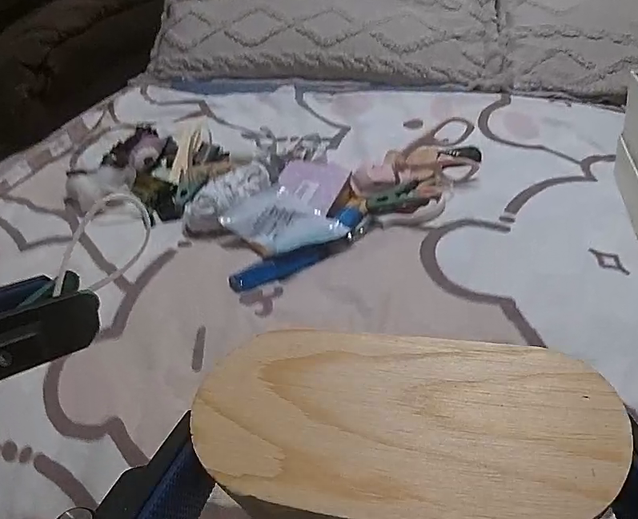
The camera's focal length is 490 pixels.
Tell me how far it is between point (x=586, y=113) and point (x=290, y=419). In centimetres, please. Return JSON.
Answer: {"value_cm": 58.0}
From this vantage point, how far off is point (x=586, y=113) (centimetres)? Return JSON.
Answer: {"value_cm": 52.3}
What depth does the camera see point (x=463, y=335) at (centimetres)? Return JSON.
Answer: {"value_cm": 28.7}
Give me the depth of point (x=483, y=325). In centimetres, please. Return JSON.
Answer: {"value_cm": 29.1}
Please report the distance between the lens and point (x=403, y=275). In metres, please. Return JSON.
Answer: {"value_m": 0.343}
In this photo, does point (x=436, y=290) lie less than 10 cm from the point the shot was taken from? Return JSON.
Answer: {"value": false}
